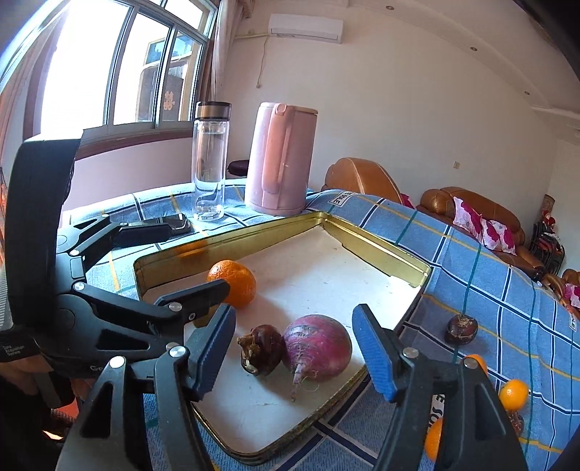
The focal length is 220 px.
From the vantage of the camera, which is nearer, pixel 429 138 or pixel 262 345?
pixel 262 345

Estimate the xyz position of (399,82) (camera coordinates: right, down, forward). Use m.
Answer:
(1.193, -1.870, 1.750)

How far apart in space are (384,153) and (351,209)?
7.294 ft

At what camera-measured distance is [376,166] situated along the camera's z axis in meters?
1.374

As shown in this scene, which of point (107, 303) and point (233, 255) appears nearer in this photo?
point (107, 303)

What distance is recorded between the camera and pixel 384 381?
6.9cm

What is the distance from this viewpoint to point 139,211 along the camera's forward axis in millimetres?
354

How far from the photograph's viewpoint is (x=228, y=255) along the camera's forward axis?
0.261 meters

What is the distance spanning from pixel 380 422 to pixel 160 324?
0.166 meters

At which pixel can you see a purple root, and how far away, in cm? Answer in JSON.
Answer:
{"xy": [319, 348], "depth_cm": 13.1}

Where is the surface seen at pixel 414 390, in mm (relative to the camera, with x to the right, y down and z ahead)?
(39, 45, 53)

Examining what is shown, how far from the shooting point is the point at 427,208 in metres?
2.173

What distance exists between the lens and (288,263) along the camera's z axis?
0.285 metres

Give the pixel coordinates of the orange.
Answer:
(234, 283)

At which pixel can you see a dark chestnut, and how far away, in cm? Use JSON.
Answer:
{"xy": [263, 350], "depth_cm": 13.5}

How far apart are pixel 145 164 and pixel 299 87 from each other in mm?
1746

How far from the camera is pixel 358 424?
12.1cm

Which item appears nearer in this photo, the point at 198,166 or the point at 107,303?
the point at 107,303

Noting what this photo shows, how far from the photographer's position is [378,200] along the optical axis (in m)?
0.442

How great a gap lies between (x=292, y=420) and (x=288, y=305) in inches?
4.78
